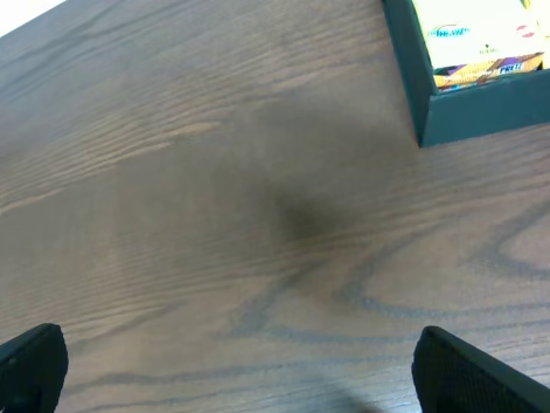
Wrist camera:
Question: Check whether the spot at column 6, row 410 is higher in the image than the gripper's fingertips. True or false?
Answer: False.

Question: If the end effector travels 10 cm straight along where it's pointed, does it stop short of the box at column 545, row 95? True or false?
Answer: true

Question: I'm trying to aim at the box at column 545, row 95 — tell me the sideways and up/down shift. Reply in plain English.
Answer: The planar move that aligns the end effector with the box at column 545, row 95 is 22.9 cm to the right and 2.7 cm up.

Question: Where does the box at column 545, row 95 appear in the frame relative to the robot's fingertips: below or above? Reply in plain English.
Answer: In the frame, the box at column 545, row 95 is above the robot's fingertips.

